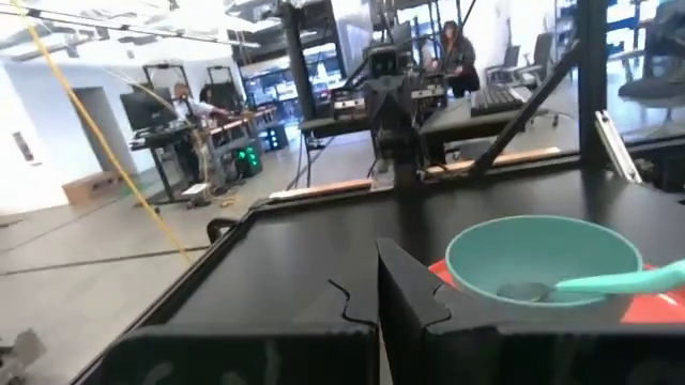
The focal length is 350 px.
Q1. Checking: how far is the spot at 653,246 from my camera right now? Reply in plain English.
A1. About 41.1cm.

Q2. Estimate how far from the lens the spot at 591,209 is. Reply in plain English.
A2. The camera is 52.9cm from the spot at 591,209.

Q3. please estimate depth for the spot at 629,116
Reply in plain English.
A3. 351.1cm from the camera.

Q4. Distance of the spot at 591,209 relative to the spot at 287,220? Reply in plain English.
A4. Estimated: 56.2cm.

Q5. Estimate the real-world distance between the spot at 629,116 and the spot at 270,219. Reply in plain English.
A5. About 420.3cm, straight-line.

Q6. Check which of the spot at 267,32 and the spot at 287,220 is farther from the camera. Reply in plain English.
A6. The spot at 267,32 is further away.

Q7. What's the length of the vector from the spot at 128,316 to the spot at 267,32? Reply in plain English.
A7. Just about 461.3cm.

